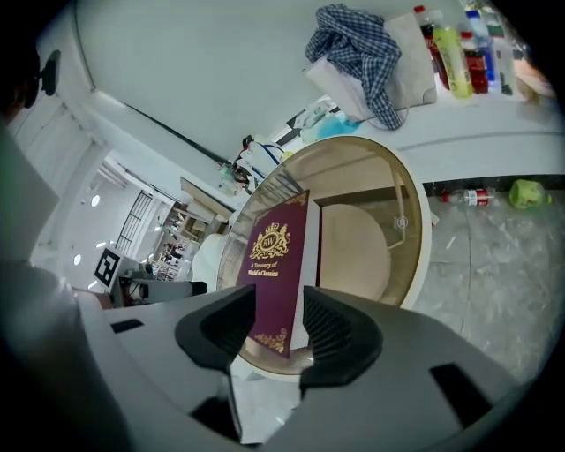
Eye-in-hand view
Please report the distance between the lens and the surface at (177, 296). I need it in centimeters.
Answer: Maybe 16 centimeters.
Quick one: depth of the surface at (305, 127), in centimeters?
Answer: Looks like 49 centimeters.
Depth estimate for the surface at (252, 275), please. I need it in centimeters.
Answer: It's roughly 21 centimeters from the lens.
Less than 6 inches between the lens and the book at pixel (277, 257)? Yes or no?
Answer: No.
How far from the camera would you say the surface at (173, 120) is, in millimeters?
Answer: I'd say 823 millimeters.
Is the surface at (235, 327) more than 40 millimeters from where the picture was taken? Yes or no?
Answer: Yes.
